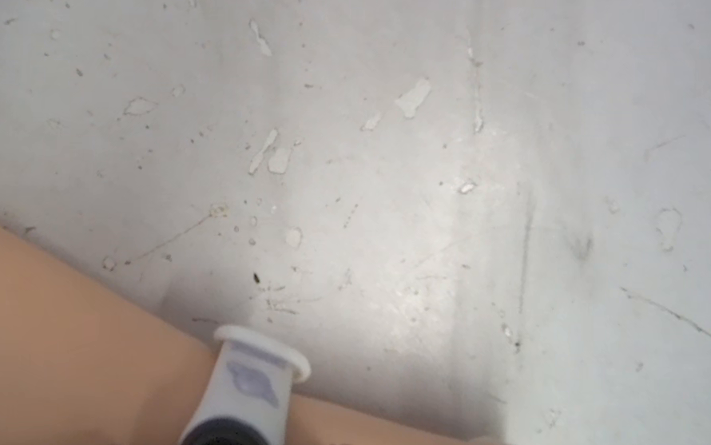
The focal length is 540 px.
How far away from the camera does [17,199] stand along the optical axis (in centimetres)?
11.6

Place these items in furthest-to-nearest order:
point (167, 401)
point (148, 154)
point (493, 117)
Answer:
point (493, 117) → point (148, 154) → point (167, 401)

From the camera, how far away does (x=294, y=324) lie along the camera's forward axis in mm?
139

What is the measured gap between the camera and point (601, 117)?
0.497 feet

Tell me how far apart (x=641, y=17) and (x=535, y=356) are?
3.33 inches

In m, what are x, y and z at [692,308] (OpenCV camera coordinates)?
(0.084, 0.020, 0.166)

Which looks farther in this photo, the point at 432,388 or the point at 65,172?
the point at 432,388

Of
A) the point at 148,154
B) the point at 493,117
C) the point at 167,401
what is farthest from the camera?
the point at 493,117

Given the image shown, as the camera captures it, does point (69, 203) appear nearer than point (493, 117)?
Yes

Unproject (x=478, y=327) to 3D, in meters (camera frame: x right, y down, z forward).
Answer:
(0.029, 0.025, 0.152)

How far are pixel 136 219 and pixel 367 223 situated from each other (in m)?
0.058

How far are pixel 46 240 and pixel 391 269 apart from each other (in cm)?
8.6

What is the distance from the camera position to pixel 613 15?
0.148 metres

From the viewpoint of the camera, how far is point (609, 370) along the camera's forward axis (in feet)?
0.535

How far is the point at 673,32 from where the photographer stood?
0.153 metres

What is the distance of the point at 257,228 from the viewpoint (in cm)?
13.3

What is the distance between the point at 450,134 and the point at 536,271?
4.0cm

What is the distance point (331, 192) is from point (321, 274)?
20mm

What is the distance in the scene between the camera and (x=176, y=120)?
0.404 feet

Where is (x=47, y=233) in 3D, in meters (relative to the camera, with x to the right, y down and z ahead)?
(-0.075, 0.003, 0.119)

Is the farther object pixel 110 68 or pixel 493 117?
pixel 493 117

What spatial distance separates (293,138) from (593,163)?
0.077 m

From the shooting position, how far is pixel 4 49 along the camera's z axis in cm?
11.0
